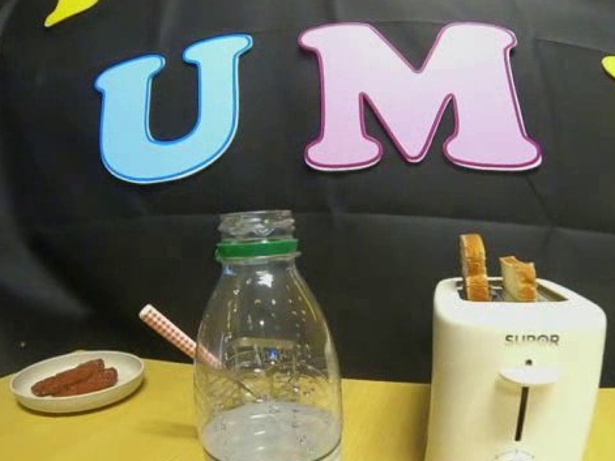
- Find the depth of the white toaster at 515,395. No need to be exact.
- 230 mm
- Quick sanity check: the spot at pixel 3,195 more than 500 mm out from the camera? Answer yes or no.
- yes
- Kindly provide the distance between the white toaster at 515,395 and the spot at pixel 171,359. No need to be exact.
- 644 mm
- Tell me the distance from the viewpoint to the spot at pixel 465,119. No need to be exact.
- 587 mm
- If you measured straight from the spot at pixel 408,315 to the spot at pixel 3,195 with a ruler, what would you get? No need to be exact.
- 959 mm
- Report the depth value at the spot at pixel 408,315. No need to be exact.
- 599 mm
- Which is nearer to the camera, would you say: the spot at pixel 171,359 or the spot at pixel 391,363?
- the spot at pixel 391,363
